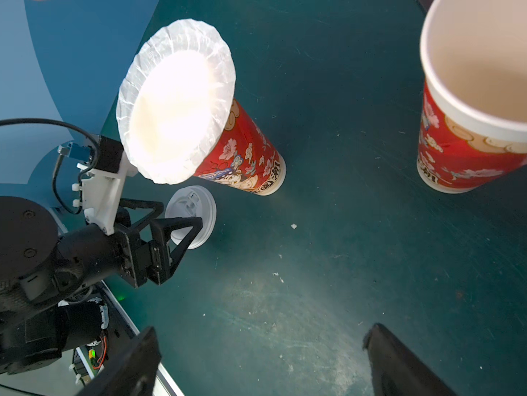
What lateral offset separates the cup at pixel (514, 56) from the gripper's fingertips? In millimeters, please.
right: 113 millimeters
How far away does the cup at pixel (514, 56) sit from the point where this was shot? In millimeters, please.
107 millimeters
In the picture from the camera on the wrist, what's the up/down difference between the cup at pixel (514, 56) and the gripper's direction line? In millimeters, please.
up: 96 millimeters
